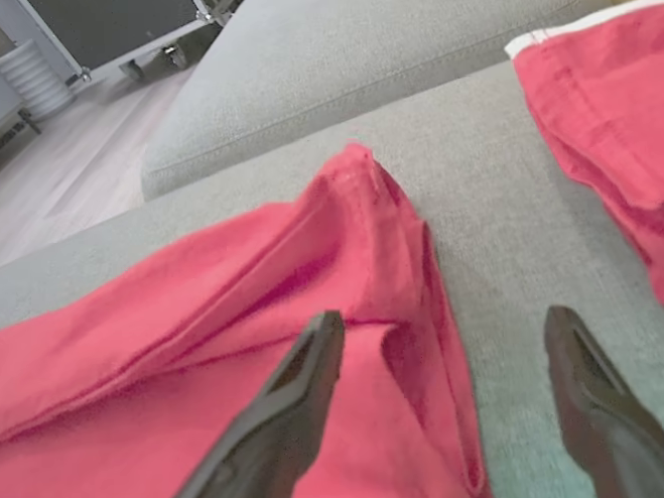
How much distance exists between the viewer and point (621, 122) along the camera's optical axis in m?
0.140

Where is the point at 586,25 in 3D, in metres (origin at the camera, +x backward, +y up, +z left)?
(-0.184, 0.088, -0.099)

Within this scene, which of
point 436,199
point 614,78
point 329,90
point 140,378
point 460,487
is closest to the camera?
point 460,487

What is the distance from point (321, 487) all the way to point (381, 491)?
0.056 ft

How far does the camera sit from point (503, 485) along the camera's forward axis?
0.116m

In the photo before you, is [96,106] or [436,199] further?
[96,106]

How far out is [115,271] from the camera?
0.300 m

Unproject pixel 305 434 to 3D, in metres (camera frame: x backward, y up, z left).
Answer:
(-0.085, -0.032, 0.004)

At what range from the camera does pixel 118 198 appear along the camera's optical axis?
1641mm

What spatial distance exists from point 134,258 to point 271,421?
0.801 ft

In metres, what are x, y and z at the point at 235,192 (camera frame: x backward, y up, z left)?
(-0.321, 0.034, 0.056)

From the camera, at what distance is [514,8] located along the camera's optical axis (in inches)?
18.23

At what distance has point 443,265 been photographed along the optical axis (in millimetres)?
181

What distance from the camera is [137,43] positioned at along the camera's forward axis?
2.563 meters

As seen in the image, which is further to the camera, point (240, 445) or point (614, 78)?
point (614, 78)

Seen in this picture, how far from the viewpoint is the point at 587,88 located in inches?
6.31

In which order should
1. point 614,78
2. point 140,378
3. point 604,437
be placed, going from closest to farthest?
point 604,437
point 614,78
point 140,378

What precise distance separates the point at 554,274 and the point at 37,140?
3.132 m

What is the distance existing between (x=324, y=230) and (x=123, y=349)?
0.082m

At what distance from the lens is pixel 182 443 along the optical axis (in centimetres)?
16.8

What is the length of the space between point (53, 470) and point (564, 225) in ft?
0.652

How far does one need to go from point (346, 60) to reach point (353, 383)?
0.450 meters

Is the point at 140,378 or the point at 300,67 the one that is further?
the point at 300,67
